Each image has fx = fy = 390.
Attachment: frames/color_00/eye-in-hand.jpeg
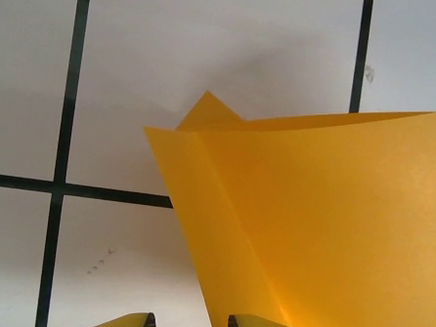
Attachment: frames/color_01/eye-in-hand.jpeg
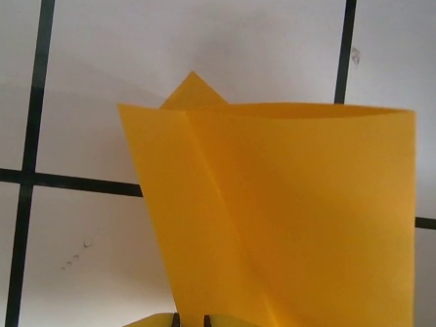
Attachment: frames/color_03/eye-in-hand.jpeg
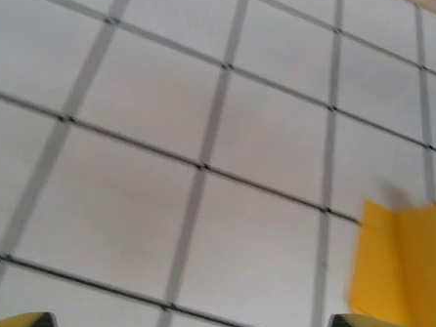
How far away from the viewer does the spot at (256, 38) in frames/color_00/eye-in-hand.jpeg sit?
approx. 0.140 metres
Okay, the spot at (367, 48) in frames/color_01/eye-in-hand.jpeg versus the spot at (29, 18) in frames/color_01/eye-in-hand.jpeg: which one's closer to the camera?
the spot at (29, 18) in frames/color_01/eye-in-hand.jpeg
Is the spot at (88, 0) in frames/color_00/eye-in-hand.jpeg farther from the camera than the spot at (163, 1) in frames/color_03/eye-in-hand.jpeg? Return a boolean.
false
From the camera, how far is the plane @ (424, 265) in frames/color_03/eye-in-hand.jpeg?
approx. 0.286 metres
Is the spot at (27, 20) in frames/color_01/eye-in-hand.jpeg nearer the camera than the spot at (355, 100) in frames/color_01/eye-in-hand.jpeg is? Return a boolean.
true
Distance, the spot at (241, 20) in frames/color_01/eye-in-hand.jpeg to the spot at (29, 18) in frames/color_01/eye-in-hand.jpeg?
approx. 0.067 metres
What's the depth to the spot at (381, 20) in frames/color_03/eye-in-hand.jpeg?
approx. 0.435 metres
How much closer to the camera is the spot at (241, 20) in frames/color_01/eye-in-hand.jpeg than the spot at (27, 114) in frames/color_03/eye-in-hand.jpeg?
0.116 metres
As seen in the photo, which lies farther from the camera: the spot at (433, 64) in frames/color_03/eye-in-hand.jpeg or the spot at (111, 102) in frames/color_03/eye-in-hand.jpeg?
the spot at (433, 64) in frames/color_03/eye-in-hand.jpeg
